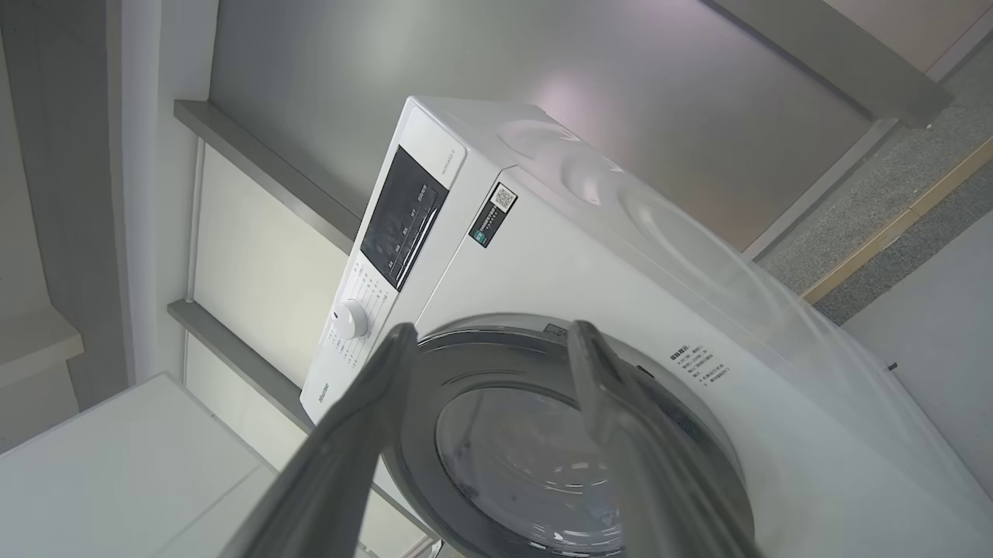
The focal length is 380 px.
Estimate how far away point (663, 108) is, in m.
1.101
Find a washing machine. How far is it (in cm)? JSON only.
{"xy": [522, 242], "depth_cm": 39.4}
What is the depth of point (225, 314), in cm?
214.9
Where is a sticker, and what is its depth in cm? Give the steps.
Location: (494, 211)
Edge pixels: (477, 240), (508, 189)
Size in pixels = sqrt((508 - 477)^2 + (240 - 189)^2) = 60 px
Real size ≈ 6.4 cm
Distance = focal length * real size / size in pixels = 380 * 6.4 / 60 = 40.5 cm
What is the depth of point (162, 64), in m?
1.530
